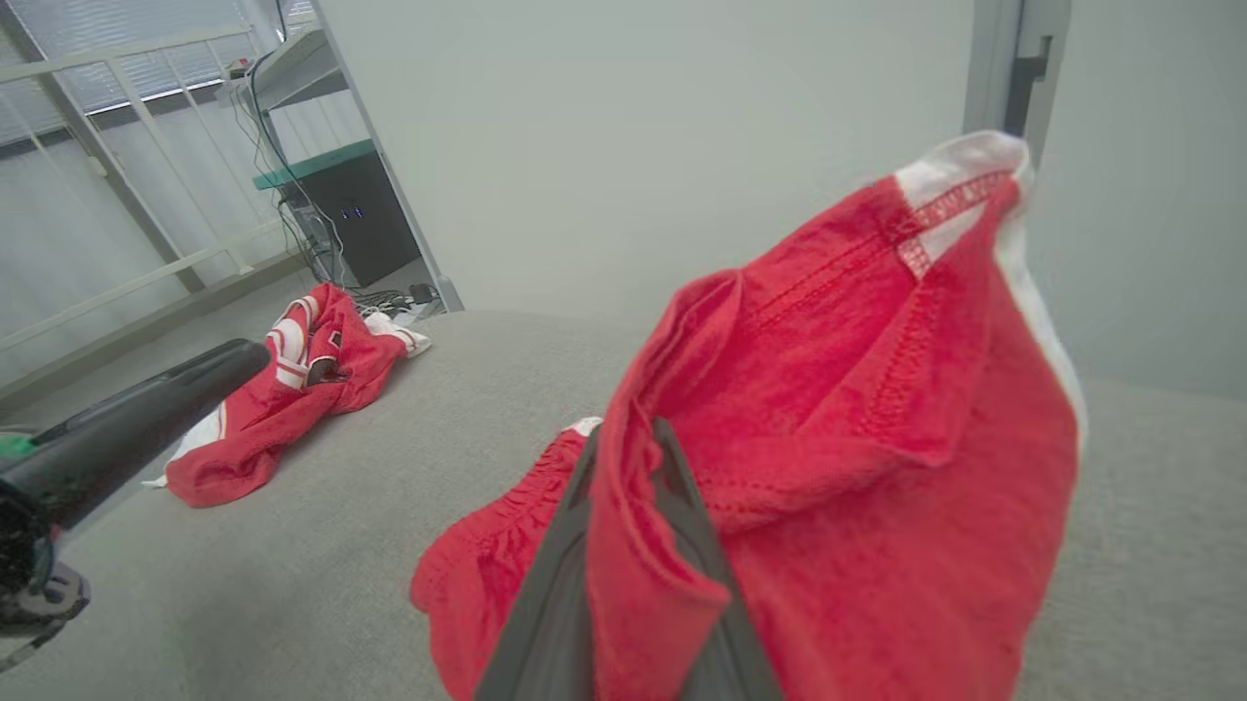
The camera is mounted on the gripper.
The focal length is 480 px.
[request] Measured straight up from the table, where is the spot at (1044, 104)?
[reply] 0.058m
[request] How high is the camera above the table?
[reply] 0.181m
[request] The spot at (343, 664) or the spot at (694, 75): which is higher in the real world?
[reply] the spot at (694, 75)
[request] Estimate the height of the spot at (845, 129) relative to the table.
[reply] 0.056m
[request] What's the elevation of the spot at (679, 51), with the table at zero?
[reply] 0.165m
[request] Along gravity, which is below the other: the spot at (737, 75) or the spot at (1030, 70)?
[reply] the spot at (1030, 70)
